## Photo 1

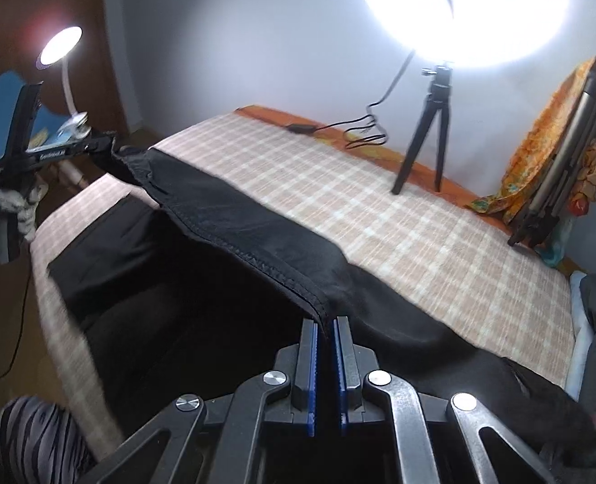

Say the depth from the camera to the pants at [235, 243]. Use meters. It's 0.170 metres away.
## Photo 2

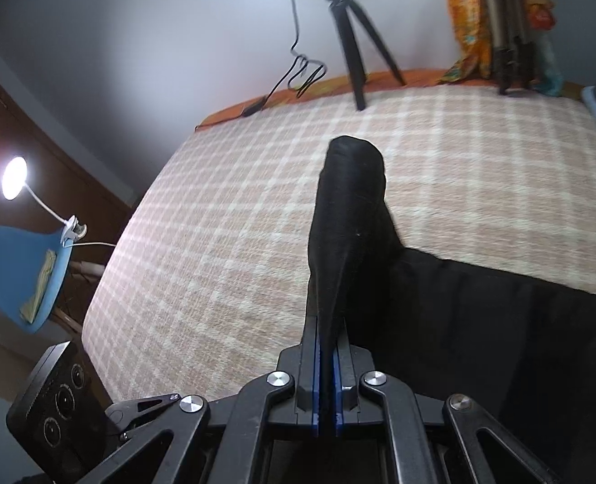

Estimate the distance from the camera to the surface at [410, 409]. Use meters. Roughly 0.059 metres.
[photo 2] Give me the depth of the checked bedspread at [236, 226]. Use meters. It's roughly 0.350 metres from the lens.
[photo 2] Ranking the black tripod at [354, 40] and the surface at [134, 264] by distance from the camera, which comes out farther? the surface at [134, 264]
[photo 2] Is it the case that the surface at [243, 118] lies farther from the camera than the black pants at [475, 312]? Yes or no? yes
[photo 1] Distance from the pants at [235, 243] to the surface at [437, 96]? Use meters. I get 0.336 metres.
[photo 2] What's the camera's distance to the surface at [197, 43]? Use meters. The depth is 0.470 metres.
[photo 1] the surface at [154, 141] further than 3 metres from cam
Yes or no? no
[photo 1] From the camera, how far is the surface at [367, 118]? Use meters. Around 0.503 metres.
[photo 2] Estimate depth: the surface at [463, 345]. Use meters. Close to 0.156 metres.
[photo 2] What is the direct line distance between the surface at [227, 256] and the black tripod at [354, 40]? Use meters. Roughly 0.324 metres.
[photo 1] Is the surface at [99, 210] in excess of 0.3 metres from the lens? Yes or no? yes
